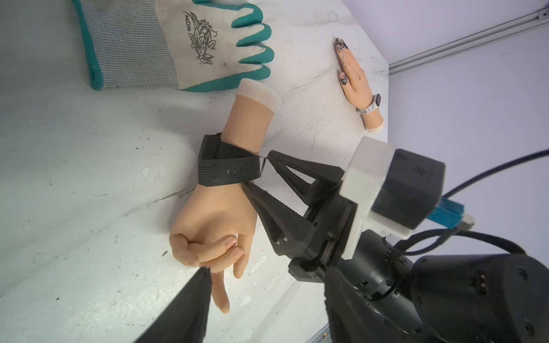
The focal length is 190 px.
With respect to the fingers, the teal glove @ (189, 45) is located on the left.
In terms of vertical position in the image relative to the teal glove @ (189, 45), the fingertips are further down.
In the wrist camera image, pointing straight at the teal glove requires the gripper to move up.
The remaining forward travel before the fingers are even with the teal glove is 18.3cm.
